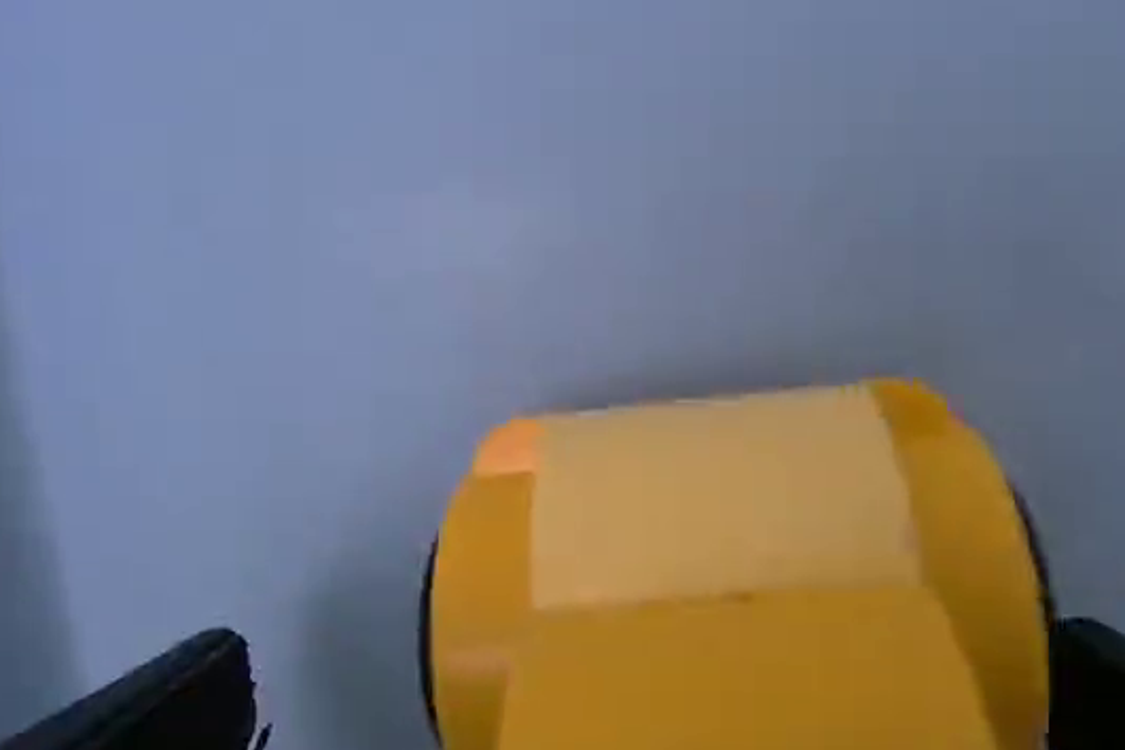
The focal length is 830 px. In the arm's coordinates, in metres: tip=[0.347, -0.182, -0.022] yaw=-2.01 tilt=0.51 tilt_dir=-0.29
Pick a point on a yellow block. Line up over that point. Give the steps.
Yellow block: at (753, 492)
Where the gripper would land: (650, 674)
Offset right in the image ≈ 0.012 m
Offset up in the image ≈ 0.022 m
Image right, in the arm's axes = (cos(yaw), sin(yaw)) = (cos(-2.01), sin(-2.01)) = (-0.425, -0.905)
Image up, in the arm's axes = (-sin(yaw), cos(yaw)) = (0.905, -0.425)
Move = offset right × image right + offset up × image up = 0.012 × (-0.425, -0.905) + 0.022 × (0.905, -0.425) = (0.015, -0.020) m
New position = tip + move = (0.347, -0.182) + (0.015, -0.020) = (0.362, -0.202) m
Distance to move = √(0.015² + (-0.020)²) = 0.025 m
Lined up before the move (within 0.02 m)? 0.025 ≥ 0.02, so no
